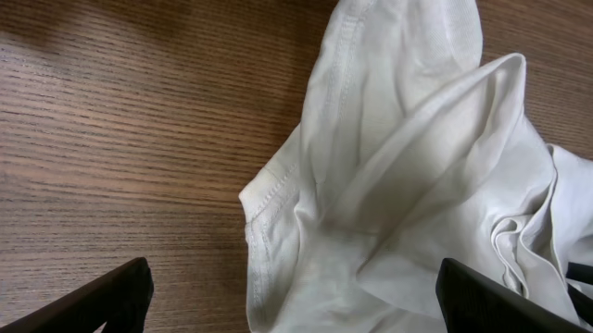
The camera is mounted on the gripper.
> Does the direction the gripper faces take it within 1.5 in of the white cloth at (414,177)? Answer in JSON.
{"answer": false}
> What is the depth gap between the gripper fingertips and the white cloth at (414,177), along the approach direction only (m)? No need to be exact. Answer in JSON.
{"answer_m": 0.07}
